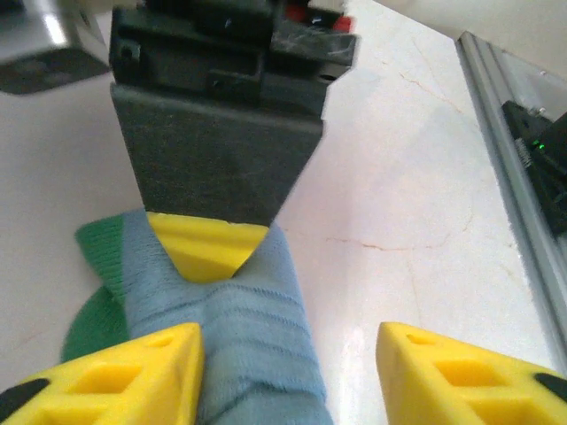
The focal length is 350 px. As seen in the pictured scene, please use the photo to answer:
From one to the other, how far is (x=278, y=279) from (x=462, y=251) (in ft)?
0.525

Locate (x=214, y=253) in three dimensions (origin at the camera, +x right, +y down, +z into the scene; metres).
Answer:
(-0.021, 0.013, 0.107)

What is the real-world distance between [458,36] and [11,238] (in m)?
0.650

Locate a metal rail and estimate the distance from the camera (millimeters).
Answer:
(509,176), 311 millimeters

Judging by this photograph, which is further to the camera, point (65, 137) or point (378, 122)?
point (378, 122)

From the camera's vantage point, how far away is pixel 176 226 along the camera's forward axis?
10.1cm

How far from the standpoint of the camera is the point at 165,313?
11.1 cm

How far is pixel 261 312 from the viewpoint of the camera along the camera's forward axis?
0.108 m

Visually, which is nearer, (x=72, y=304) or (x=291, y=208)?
(x=72, y=304)

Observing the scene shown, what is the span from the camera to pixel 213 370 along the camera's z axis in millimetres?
92

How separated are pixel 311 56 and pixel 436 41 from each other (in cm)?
46.3

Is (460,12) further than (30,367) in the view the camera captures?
Yes

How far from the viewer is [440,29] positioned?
560mm

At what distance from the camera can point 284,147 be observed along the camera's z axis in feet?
0.311

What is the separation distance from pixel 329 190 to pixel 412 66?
24.6cm

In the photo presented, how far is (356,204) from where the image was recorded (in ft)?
0.727

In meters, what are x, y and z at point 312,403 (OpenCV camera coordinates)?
(0.007, 0.051, 0.091)

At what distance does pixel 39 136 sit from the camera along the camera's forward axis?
6.88 inches
